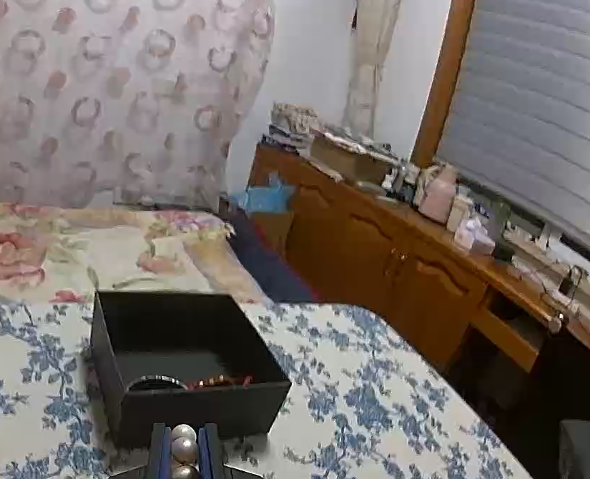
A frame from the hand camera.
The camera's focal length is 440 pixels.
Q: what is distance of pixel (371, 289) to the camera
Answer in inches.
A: Approximately 69.7 inches.
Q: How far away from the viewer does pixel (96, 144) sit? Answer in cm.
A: About 196.1 centimeters from the camera.
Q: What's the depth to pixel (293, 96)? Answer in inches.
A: I'd say 97.8 inches.
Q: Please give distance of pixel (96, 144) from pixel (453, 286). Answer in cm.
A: 169.1 centimeters
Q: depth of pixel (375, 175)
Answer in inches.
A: 78.8 inches, roughly.
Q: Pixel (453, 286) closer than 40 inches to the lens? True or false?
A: false
